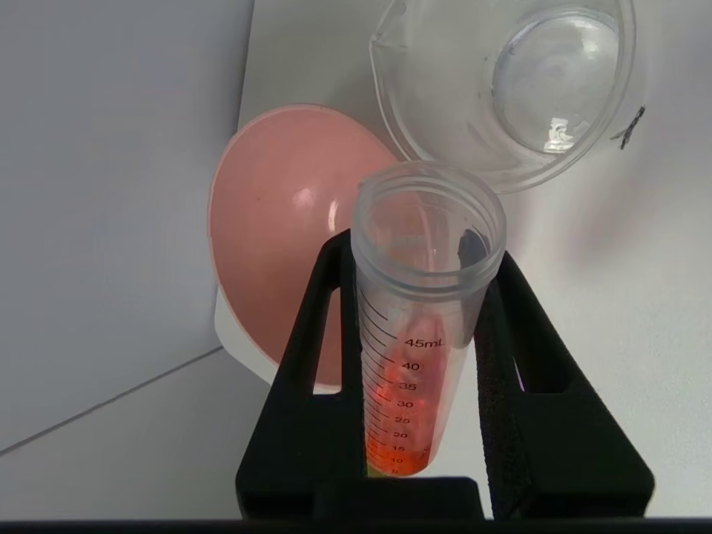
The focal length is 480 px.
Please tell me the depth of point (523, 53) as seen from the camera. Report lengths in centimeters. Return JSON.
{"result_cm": 23.4}
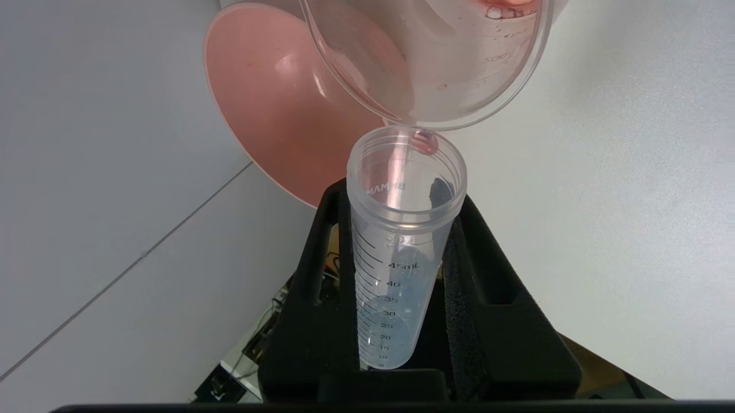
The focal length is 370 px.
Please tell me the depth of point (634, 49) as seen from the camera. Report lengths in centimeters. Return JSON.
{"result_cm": 17.4}
